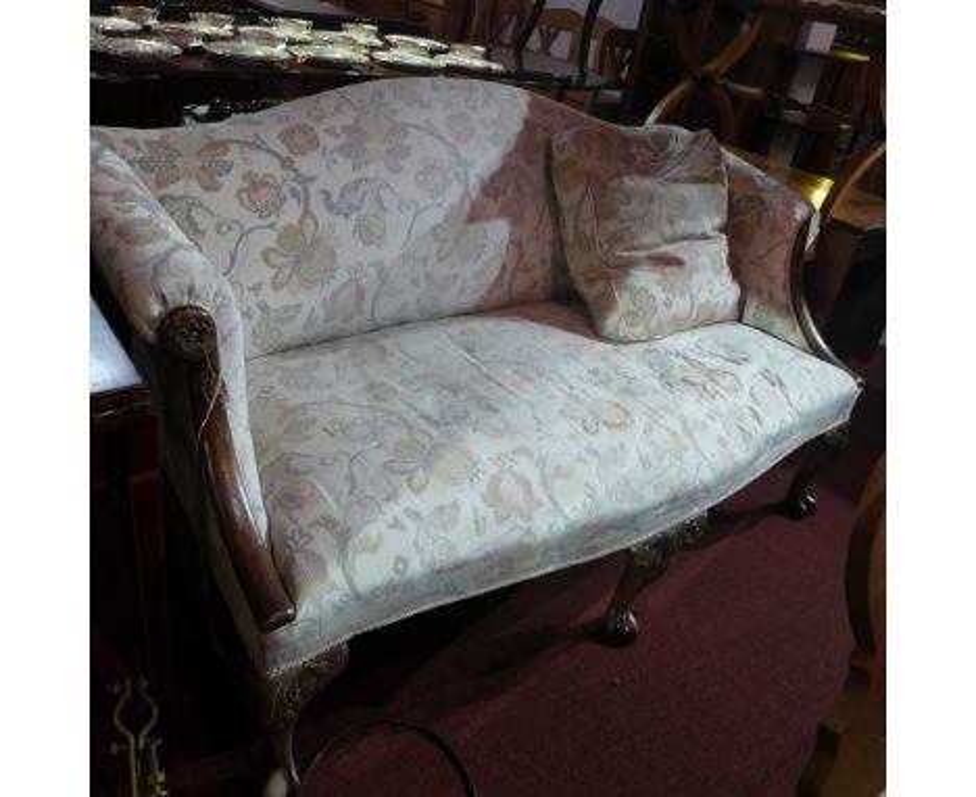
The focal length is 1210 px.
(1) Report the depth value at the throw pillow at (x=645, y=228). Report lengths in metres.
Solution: 2.655 m
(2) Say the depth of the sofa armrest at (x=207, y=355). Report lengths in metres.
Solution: 1.790 m
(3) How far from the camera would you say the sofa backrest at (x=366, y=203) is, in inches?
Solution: 94.4 in
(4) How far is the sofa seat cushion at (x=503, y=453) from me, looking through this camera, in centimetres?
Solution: 217.5 cm
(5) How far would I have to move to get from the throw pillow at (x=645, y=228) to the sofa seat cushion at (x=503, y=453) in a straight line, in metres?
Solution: 0.745 m
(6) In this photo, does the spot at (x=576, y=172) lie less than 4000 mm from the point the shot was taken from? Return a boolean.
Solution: true
